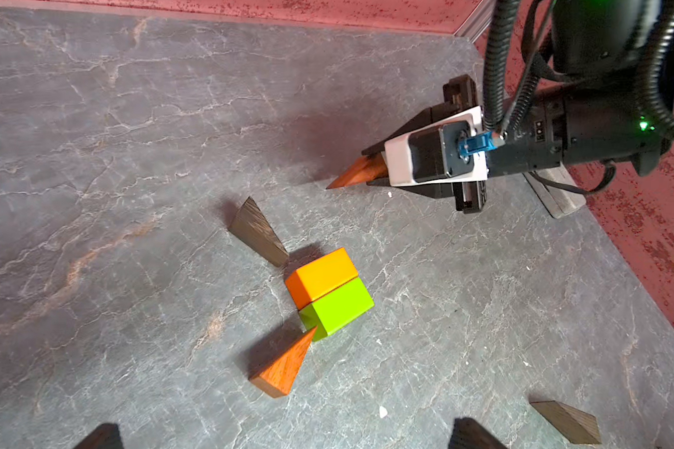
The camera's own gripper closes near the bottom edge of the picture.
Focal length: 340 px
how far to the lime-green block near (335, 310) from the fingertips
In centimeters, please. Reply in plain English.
The lime-green block near (335, 310) lies roughly 20.7 centimeters from the fingertips.
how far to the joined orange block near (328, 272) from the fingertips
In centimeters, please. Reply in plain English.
The joined orange block near (328, 272) lies roughly 22.0 centimeters from the fingertips.
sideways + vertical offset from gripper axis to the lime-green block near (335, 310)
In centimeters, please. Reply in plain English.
To line the gripper up with the lime-green block near (335, 310) in its own frame, it should move 4.3 centimeters right and 9.3 centimeters down.
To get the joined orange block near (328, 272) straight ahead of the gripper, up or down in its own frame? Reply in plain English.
In the gripper's own frame, the vertical direction toward the joined orange block near (328, 272) is down.
